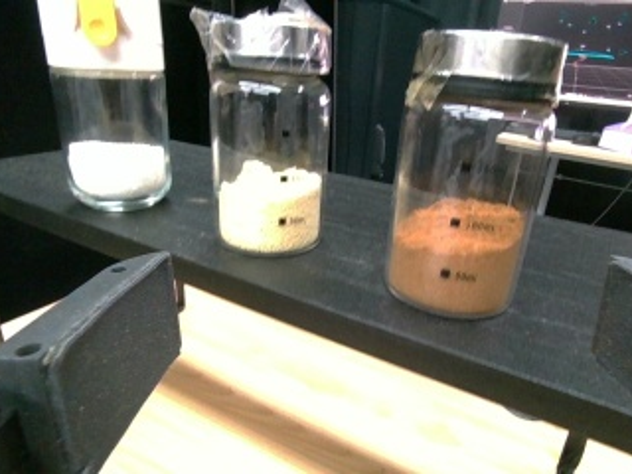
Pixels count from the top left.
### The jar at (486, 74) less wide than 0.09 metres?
Yes

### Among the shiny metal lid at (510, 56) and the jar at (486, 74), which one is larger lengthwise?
That's the jar.

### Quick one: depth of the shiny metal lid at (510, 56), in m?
0.14 metres from the camera.

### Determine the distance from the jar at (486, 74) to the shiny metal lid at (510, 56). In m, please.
About 0.01 metres, straight-line.

